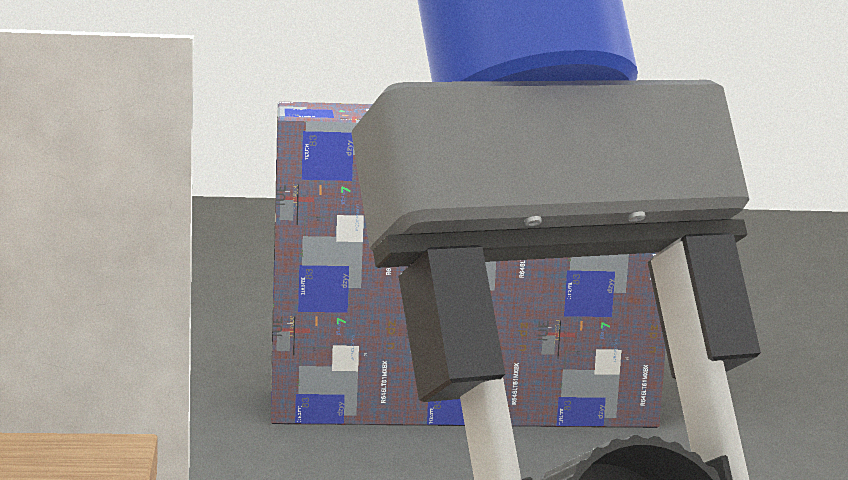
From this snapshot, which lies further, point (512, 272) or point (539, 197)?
point (512, 272)

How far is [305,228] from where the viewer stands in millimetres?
3162

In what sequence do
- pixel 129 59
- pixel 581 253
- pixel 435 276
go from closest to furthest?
pixel 435 276, pixel 581 253, pixel 129 59

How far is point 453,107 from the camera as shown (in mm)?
457

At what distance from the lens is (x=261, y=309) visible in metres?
4.056

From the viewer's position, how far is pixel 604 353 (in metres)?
3.282

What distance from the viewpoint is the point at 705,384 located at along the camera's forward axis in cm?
47.0

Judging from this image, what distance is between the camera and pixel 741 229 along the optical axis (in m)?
0.493

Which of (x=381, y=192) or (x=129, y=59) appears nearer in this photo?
(x=381, y=192)

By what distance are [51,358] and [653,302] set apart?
6.933 feet

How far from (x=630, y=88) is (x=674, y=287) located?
0.061 m

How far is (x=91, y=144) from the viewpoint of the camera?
125.9cm

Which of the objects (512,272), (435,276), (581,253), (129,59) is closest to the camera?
(435,276)

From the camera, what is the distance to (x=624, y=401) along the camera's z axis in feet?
10.864

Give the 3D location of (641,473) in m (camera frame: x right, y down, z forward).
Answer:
(0.064, 0.069, 0.472)

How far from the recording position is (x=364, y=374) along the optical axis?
324.5cm

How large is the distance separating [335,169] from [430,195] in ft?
8.868

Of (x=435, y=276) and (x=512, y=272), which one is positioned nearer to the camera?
(x=435, y=276)

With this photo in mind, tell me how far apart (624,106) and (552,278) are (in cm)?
276.6

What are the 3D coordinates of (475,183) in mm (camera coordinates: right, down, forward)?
(14, -16, 451)

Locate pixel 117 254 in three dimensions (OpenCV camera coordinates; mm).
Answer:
(-245, 12, 1282)

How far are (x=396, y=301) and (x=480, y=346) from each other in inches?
109.24
